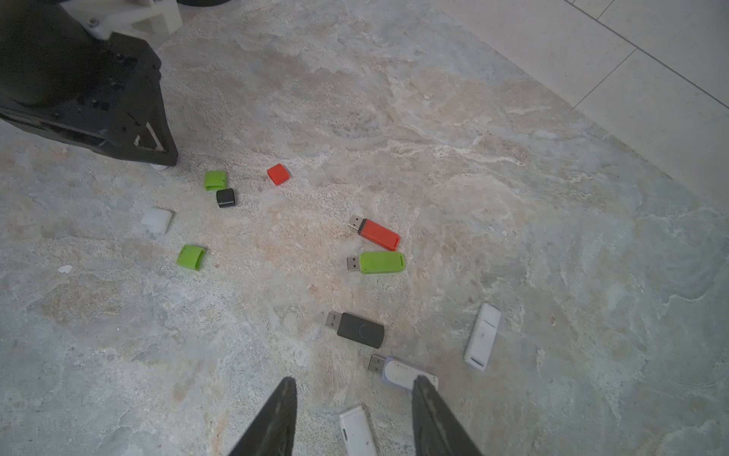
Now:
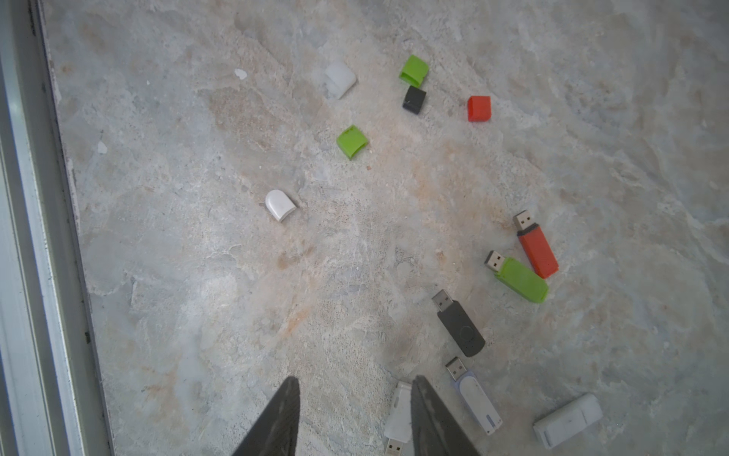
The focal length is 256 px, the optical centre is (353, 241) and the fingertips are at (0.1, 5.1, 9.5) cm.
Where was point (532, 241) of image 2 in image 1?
[370, 232]
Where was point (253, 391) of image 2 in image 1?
out of view
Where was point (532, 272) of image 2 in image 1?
[386, 251]
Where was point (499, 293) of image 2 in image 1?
[374, 282]
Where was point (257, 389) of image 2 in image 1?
out of view
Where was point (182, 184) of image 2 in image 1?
[41, 397]
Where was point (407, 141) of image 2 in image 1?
[238, 227]
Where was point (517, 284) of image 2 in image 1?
[378, 267]
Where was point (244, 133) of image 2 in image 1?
[89, 313]
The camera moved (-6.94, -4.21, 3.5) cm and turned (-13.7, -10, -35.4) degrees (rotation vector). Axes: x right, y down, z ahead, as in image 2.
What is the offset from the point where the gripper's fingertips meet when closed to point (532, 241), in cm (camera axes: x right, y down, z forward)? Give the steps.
Same point in image 1: (370, 232)
Lens distortion: small
Corrected for the turn = (370, 232) rotated by (13.7, 10, 35.4) degrees = (436, 198)
Disparity in x = 436 - 532 = -96 px
Pixels from centre = 436 - 353 = 83 px
Depth = (focal length × move right - pixels from centre × move ahead) / disparity = (256 × (-6.94) - 83 × 3.5) / (-96) = (-1776.64 - 290.5) / (-96) = -2067.14 / (-96) = 21.5 cm
Right of the camera = (x - centre x) × depth / focal length = (532 - 353) × 21.5 / 256 = 15.0 cm
Down from the camera = (y - centre y) × depth / focal length = (241 - 241) × 21.5 / 256 = 0.0 cm
From the fingertips = (right, down, depth) - fingertips = (15.0, 0.0, 21.5) - (0.1, 5.1, 9.5) = (14.9, -5.1, 12.0) cm
Between the fingers? no
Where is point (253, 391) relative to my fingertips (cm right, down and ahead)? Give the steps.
Same point in image 1: out of view, so can't triangulate
Depth ≈ 18.9 cm
Right of the camera ≈ -7.4 cm
Down from the camera ≈ 10.3 cm
From the fingertips = (right, down, depth) - fingertips = (-7.4, 10.3, 18.9) - (0.1, 5.1, 9.5) = (-7.5, 5.2, 9.4) cm
Between the fingers? no
